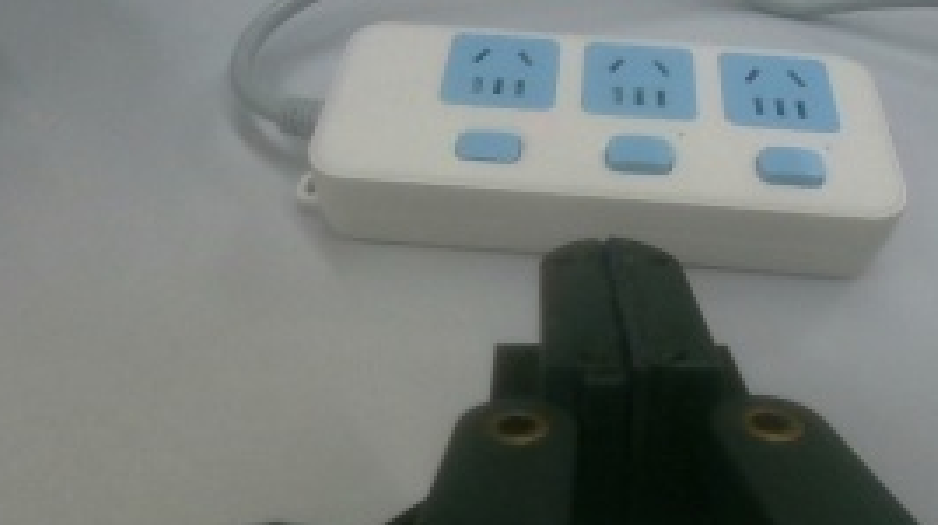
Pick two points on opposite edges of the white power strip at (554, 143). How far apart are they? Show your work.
Real size ≈ 16.4 cm
Endpoints: (321, 125), (897, 171)
Apparent size = √((897 - 321)² + (171 - 125)²) = 578 px
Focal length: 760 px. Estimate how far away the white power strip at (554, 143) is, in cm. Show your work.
Depth = focal length × real size / apparent size = 760 × 16.4 / 578 = 21.6 cm
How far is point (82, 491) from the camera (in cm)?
18.1
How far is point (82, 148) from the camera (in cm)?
25.0
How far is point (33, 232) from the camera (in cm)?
22.8
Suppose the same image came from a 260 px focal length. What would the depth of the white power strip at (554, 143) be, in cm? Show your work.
Depth = focal length × real size / apparent size = 260 × 16.4 / 578 = 7.4 cm
